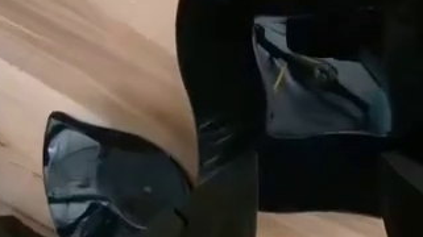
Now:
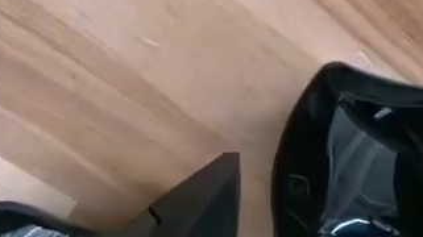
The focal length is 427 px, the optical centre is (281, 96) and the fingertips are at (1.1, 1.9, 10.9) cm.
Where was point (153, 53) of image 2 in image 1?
[134, 8]
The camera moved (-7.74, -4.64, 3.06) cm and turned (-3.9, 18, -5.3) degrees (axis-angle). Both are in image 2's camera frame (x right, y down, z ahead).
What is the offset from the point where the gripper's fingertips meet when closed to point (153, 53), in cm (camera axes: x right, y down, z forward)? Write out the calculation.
In image 1: (134, 8)
Lens distortion: small
Without the rotation = (134, 8) rotated by (3.9, -18, 5.3) degrees = (-33, -65)
Disparity in x = -33 - 153 = -186 px
Pixels from centre = -33 - 281 = -314 px
Depth = (focal length × move right - pixels from centre × move ahead) / disparity = (427 × (-7.74) - (-314) × 3.06) / (-186) = (-3304.98 - (-960.84)) / (-186) = -2344.14 / (-186) = 12.6 cm
Right of the camera = (x - centre x) × depth / focal length = (153 - 281) × 12.6 / 427 = -3.8 cm
Down from the camera = (y - centre y) × depth / focal length = (53 - 96) × 12.6 / 427 = -1.3 cm
Offset = (right, down, depth) - fingertips = (-3.8, -1.3, 12.6) - (1.1, 1.9, 10.9) = (-4.9, -3.2, 1.7) cm
Would the fingertips close on that exact spot? no
